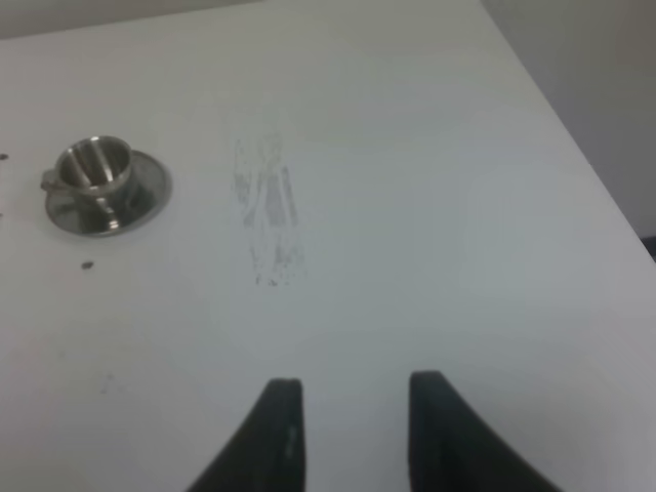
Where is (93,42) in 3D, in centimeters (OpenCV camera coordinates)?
(-23.8, -21.3, 63.9)

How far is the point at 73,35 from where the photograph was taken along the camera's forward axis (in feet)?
2.130

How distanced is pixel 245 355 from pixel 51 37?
1.473 feet

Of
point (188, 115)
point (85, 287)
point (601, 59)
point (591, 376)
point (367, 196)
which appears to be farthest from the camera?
point (601, 59)

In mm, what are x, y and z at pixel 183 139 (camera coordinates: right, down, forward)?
(-123, -95, 535)

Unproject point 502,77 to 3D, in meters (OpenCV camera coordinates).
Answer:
(0.163, -0.160, 0.574)

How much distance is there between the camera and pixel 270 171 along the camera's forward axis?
19.90 inches

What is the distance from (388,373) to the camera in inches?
15.10

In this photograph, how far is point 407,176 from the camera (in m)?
0.496

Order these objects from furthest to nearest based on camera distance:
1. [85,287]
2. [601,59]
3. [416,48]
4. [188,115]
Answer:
[601,59] > [416,48] > [188,115] > [85,287]

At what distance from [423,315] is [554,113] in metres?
0.243

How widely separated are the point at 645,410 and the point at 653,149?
24.91 inches

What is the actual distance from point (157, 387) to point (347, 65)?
0.362m

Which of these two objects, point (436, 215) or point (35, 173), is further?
point (35, 173)

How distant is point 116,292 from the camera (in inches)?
16.99

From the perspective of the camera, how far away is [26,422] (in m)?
0.371

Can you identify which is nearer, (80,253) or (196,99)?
(80,253)

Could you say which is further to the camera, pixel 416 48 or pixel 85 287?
pixel 416 48

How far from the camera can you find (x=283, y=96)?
569mm

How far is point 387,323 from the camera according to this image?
0.407m

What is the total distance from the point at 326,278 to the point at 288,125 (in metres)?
0.173

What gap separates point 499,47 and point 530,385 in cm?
36.3

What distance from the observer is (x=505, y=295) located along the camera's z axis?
418 millimetres
